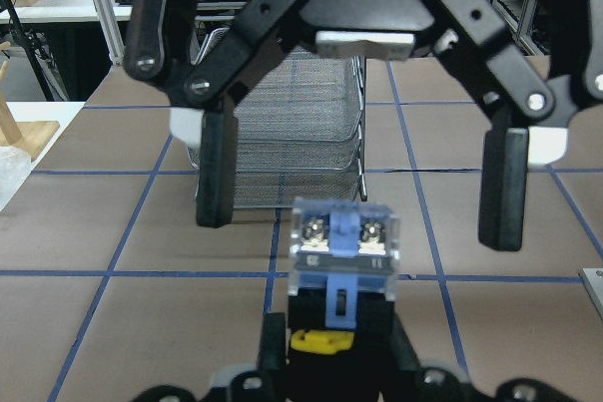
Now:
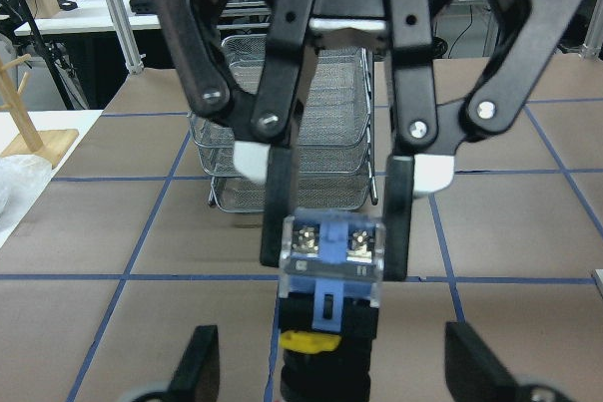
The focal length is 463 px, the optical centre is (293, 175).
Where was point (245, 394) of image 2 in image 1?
hidden
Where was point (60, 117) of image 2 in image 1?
[40, 108]
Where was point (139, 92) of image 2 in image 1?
[122, 84]
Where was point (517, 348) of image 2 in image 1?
[507, 347]
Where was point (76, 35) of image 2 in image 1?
[57, 24]
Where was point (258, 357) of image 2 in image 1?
[246, 356]
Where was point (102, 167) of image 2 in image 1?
[84, 160]
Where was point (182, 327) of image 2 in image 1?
[168, 325]
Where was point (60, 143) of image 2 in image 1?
[40, 135]
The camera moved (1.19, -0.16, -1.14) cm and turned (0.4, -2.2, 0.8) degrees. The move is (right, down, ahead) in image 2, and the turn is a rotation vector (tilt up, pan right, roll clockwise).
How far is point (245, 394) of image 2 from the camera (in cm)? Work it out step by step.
Same point in image 1: hidden, so can't triangulate
Depth by eye ≈ 54.3 cm
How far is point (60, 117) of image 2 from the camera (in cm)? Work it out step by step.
Same point in image 1: (40, 108)
Lens distortion: small
Without the rotation = (40, 108) rotated by (-0.4, 2.2, -0.8) degrees = (62, 116)
Disparity in x = 62 - 60 = 2 px, too small to triangulate
Depth by eye ≈ 121.1 cm
